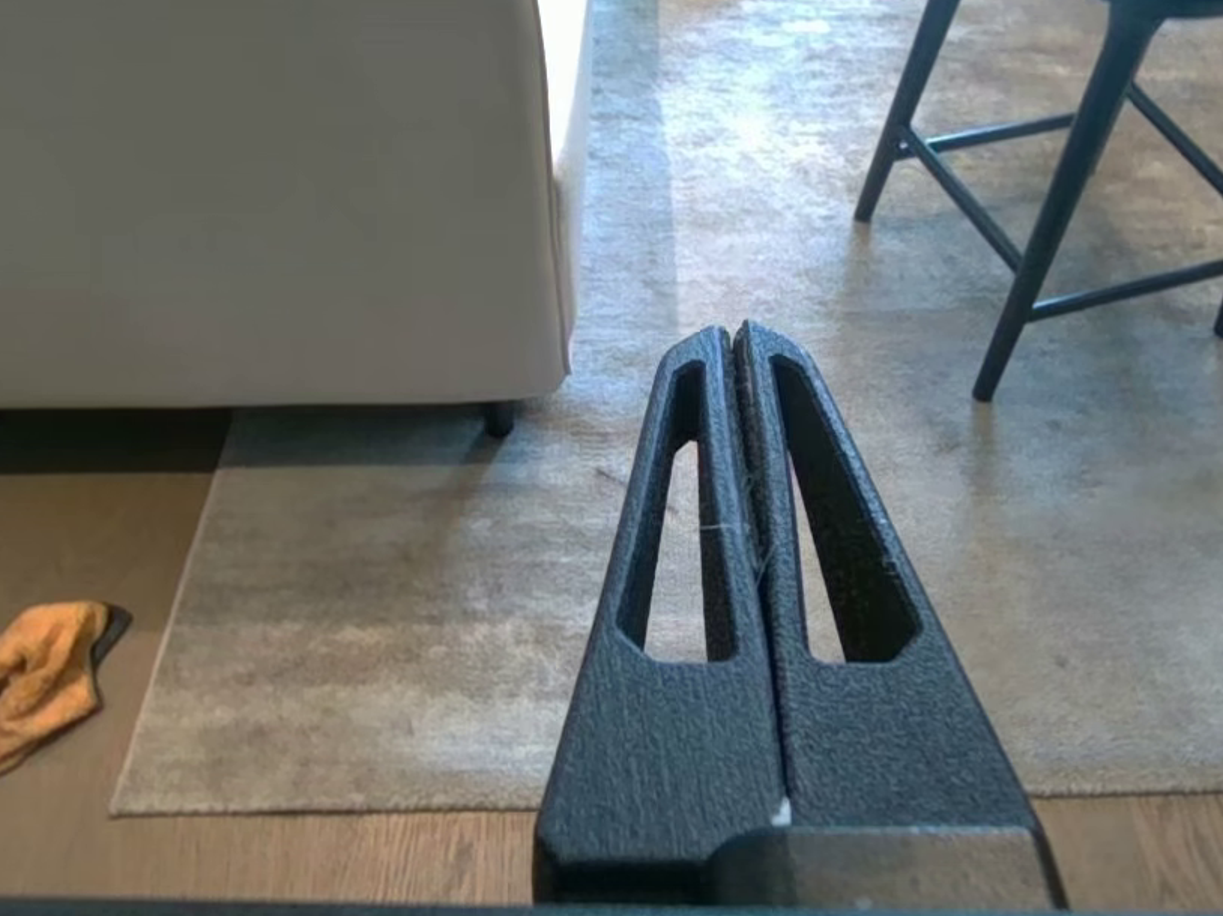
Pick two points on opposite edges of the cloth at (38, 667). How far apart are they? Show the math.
True size: about 12.7 cm
Edge pixels: (8, 623), (76, 724)
Size in the image = sqrt((76 - 8)^2 + (724 - 623)^2) = 122 px
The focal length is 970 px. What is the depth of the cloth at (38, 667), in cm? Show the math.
Distance from the camera = focal length * true size / size in the image = 970 * 12.7 / 122 = 101.0 cm
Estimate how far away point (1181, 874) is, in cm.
90.1
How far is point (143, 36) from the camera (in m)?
0.713
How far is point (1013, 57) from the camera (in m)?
1.714
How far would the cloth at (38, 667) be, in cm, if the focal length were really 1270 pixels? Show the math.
Distance from the camera = focal length * true size / size in the image = 1270 * 12.7 / 122 = 132.2 cm
